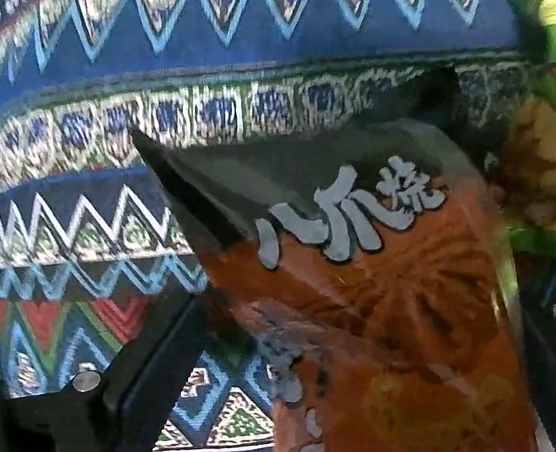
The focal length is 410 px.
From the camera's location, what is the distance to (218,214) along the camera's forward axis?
0.291ft

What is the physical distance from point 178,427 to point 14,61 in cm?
15.7

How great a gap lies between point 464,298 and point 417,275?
1.2 centimetres

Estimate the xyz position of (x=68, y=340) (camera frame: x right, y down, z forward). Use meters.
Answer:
(-0.076, 0.042, 0.128)

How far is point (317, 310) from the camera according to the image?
86 millimetres

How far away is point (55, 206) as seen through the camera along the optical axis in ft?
0.424

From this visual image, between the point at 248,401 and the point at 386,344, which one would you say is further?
the point at 248,401

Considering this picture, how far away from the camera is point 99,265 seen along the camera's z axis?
0.130 meters

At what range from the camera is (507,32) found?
12.4cm

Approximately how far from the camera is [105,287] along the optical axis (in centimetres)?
13.0

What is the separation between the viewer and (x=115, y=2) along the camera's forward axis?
0.432ft

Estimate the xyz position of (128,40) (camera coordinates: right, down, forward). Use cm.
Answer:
(-5.8, -6.6, 13.2)

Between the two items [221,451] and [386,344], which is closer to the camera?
[386,344]

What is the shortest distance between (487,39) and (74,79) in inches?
6.15

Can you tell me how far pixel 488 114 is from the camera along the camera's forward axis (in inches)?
5.02

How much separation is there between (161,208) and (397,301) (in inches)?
3.29

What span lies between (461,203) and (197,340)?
7.8 centimetres

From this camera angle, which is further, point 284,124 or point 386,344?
point 284,124

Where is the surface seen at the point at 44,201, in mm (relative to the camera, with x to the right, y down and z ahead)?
(-85, -7, 130)

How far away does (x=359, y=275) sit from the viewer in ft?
0.274

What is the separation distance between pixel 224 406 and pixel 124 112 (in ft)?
0.348
